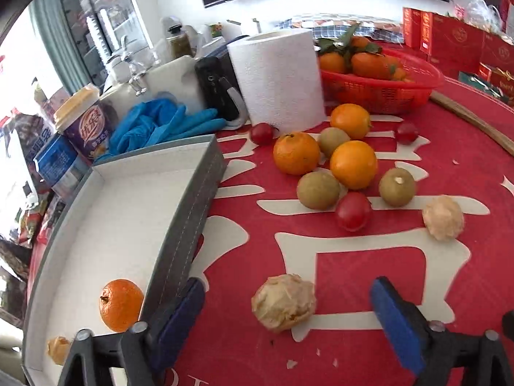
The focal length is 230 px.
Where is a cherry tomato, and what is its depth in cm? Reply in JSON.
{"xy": [353, 212], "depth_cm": 11.5}
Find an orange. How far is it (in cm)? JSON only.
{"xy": [353, 161], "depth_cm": 12.6}
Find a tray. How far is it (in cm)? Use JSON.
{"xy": [134, 217], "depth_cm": 16.0}
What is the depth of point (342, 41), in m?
0.166
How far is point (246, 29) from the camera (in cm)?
109.4
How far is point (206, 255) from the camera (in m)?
0.131
